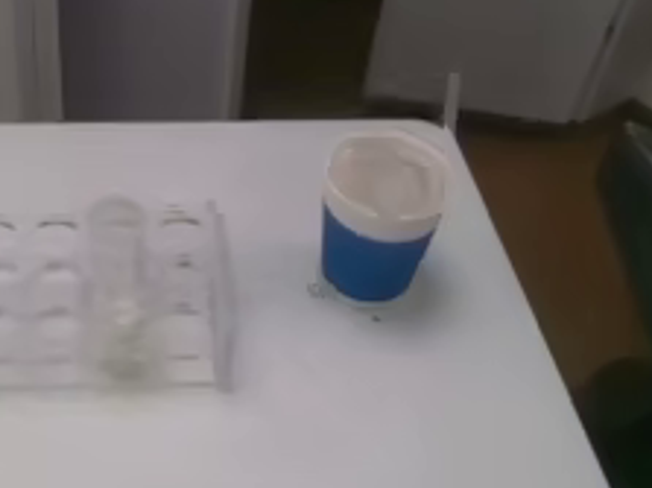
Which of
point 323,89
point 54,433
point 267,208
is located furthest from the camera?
point 323,89

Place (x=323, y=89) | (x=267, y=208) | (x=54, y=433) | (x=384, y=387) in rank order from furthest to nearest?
(x=323, y=89)
(x=267, y=208)
(x=384, y=387)
(x=54, y=433)

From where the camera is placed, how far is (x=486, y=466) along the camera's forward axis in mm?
549

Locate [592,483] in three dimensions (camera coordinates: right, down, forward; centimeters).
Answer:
(13.9, 12.9, 55.4)

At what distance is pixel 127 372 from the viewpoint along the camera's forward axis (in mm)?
549

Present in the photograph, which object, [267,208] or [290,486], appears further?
[267,208]

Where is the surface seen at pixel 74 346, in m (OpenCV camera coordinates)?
(-0.145, 0.059, 0.533)

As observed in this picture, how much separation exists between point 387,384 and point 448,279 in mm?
100

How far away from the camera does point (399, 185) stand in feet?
1.902

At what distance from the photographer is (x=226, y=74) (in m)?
1.364

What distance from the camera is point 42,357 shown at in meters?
0.536

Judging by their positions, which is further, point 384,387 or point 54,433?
point 384,387

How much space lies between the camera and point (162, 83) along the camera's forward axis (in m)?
1.435

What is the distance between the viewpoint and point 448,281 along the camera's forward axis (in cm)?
64.3

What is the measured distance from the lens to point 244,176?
2.252 feet

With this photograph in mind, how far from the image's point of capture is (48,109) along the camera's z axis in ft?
4.020

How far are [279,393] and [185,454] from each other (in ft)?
0.225

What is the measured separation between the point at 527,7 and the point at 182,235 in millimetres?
1311

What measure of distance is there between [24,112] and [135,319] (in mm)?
793

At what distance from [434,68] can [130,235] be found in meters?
1.400

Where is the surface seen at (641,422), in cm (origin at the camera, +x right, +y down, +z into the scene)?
(40.2, 23.1, 134.8)

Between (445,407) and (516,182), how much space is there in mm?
1284
